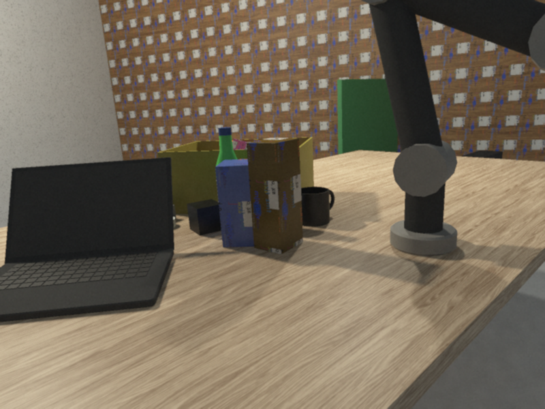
Along the camera's viewing axis, the spot at pixel [167, 240] is 31.2 inches out.
Along the camera's viewing axis, the mug seen at [316, 206] is 35.3 inches out.
Along the camera's viewing axis, the box seen at [234, 203] is 30.9 inches out.
Along the camera's viewing axis, the laptop seen at [86, 238] is 30.9 inches out.
Along the camera's viewing axis, the cube seen at [204, 217] is 35.1 inches out.
Along the camera's viewing axis, the spot at pixel [407, 112] is 27.1 inches out.
Out of the spot at pixel [526, 255] and the spot at pixel [236, 358], closest to the camera is the spot at pixel [236, 358].
The distance from the camera to the spot at pixel [460, 161] is 63.7 inches.
